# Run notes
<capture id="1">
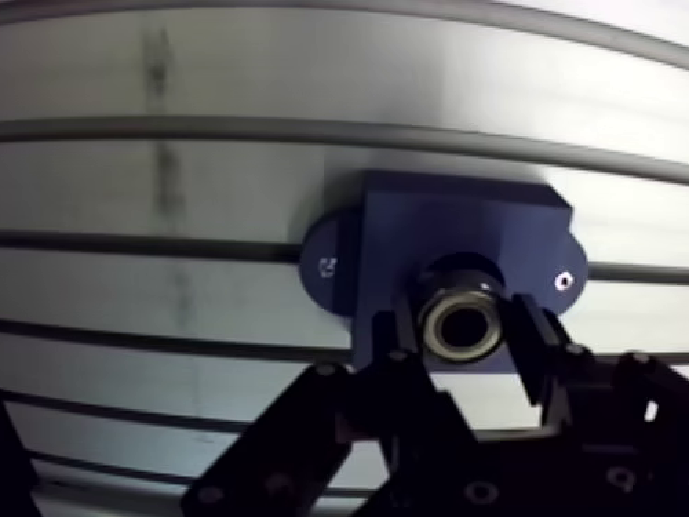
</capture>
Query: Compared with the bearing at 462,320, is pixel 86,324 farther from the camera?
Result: yes
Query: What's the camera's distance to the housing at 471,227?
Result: Estimated at 18.0 cm.
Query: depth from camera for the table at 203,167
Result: The depth is 19.4 cm.
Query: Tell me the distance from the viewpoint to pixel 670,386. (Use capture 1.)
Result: The depth is 11.2 cm.
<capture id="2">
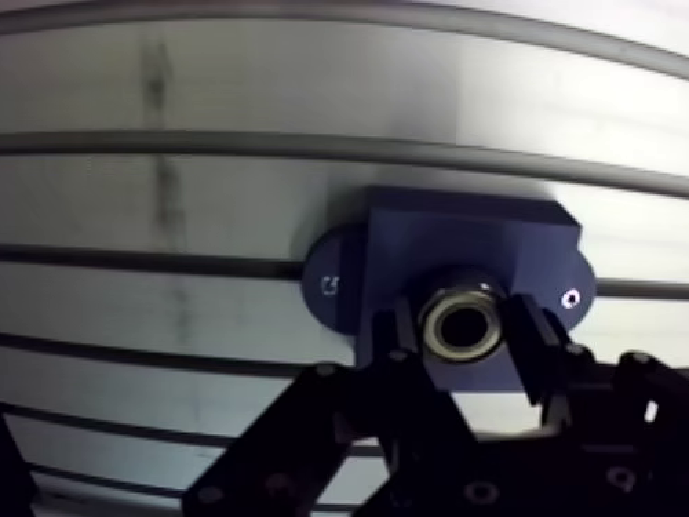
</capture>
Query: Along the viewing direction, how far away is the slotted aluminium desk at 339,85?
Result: The depth is 17.4 cm.
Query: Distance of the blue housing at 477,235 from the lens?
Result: Around 17.2 cm.
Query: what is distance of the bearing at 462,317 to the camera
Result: About 17.6 cm.
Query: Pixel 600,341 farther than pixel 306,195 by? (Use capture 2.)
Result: I'd say 2.9 cm.
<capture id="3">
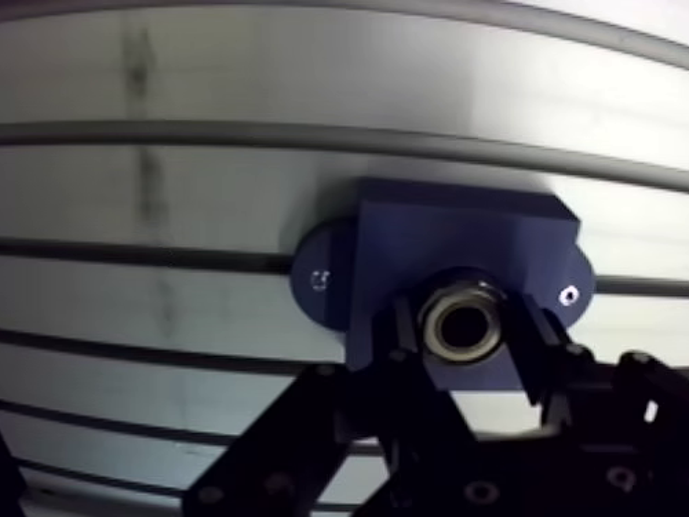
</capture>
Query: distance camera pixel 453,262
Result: Estimated at 17.4 cm.
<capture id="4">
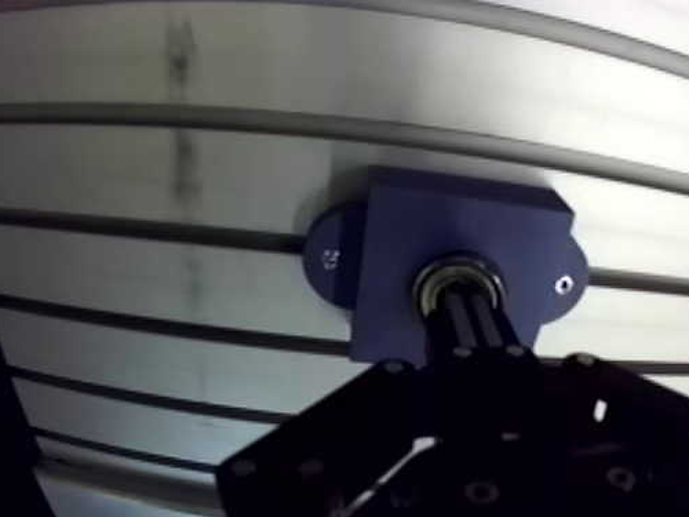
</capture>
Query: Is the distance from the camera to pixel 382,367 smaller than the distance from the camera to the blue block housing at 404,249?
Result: yes
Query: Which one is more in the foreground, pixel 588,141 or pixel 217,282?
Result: Pixel 588,141, it seems.
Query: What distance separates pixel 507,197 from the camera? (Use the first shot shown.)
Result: The camera is 18.0 cm from pixel 507,197.
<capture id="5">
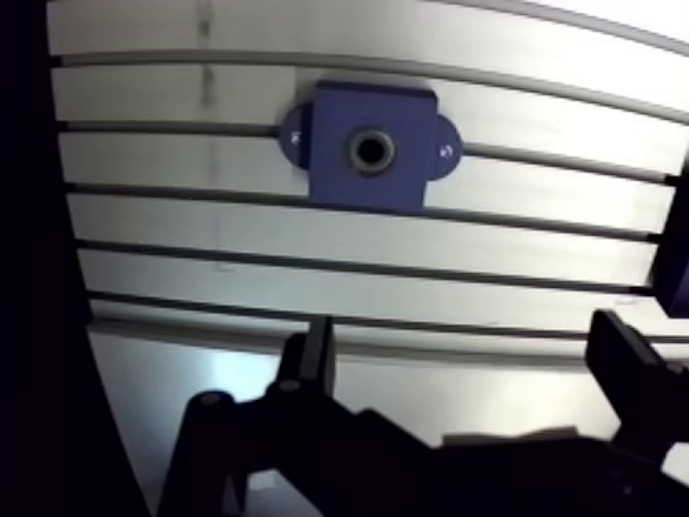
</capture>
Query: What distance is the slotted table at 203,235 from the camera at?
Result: Maybe 38.7 cm.
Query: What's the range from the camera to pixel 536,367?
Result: About 42.5 cm.
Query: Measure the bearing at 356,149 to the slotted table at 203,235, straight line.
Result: My estimate is 14.0 cm.
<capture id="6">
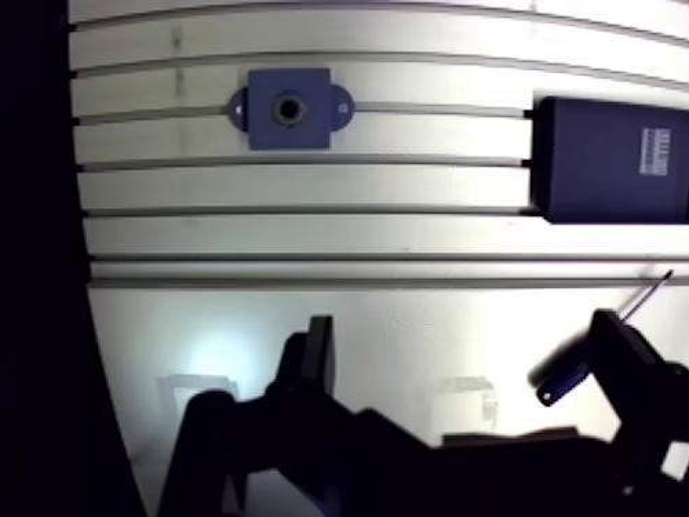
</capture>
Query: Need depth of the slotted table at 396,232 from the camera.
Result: That's 52.6 cm.
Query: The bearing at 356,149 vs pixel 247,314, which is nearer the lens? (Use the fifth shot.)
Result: The bearing at 356,149 is nearer.
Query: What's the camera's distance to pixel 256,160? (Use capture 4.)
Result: Roughly 20.0 cm.
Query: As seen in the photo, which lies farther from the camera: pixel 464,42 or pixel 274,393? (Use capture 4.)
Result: Pixel 274,393, I'd say.
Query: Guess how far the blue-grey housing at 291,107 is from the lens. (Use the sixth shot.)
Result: The camera is 46.7 cm from the blue-grey housing at 291,107.
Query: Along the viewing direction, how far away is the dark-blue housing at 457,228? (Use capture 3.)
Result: Roughly 16.8 cm from the viewpoint.
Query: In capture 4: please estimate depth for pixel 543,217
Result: Depth: 18.0 cm.
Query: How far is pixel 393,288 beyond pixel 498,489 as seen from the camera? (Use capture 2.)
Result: I'd say 10.0 cm.
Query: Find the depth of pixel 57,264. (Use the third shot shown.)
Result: 20.2 cm.
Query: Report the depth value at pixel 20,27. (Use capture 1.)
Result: 16.5 cm or so.
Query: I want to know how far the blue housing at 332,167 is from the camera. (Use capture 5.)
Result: I'd say 32.8 cm.
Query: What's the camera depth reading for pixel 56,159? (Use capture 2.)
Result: 18.6 cm, roughly.
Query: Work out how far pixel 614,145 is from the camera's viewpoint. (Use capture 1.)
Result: It's about 18.8 cm away.
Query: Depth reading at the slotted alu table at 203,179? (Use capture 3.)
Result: The depth is 18.5 cm.
